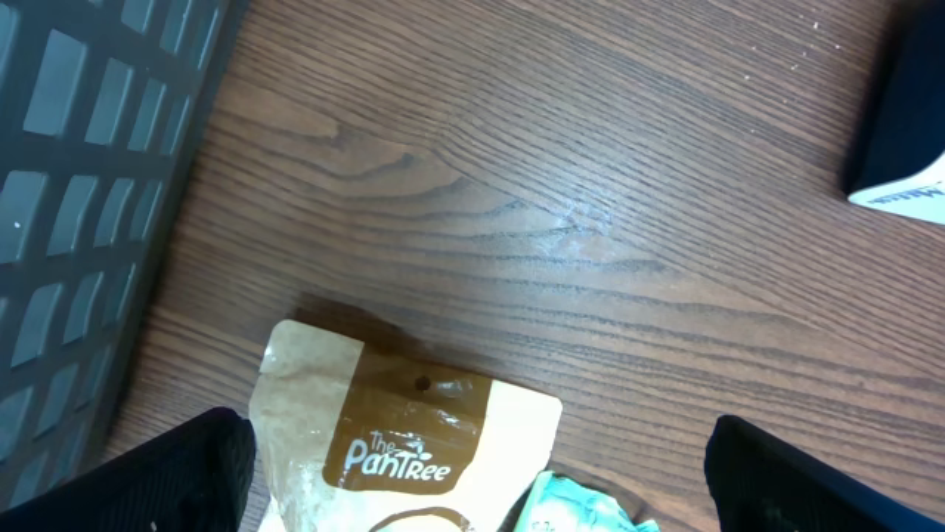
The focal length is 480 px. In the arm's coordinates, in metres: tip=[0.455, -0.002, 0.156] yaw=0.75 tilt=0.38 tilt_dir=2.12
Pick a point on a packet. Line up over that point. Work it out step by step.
Packet: at (405, 442)
Where the gripper would land: (448, 306)
Gap right in the image ≈ -0.021 m
Gap up in the image ≈ -0.061 m
Image right, in the arm's axes = (cos(yaw), sin(yaw)) = (cos(0.75), sin(0.75)) = (0.732, 0.682)
Image up, in the arm's axes = (-sin(yaw), cos(yaw)) = (-0.682, 0.732)
Move = gap right × image right + gap up × image up = -0.021 × (0.732, 0.682) + (-0.061) × (-0.682, 0.732) = (0.026, -0.059) m
Target = tip + move = (0.455, -0.002) + (0.026, -0.059) = (0.481, -0.061) m
Distance to move = √(0.026² + (-0.059)²) = 0.064 m
Lined up already (within 0.02 m)? 0.064 ≥ 0.02, so no
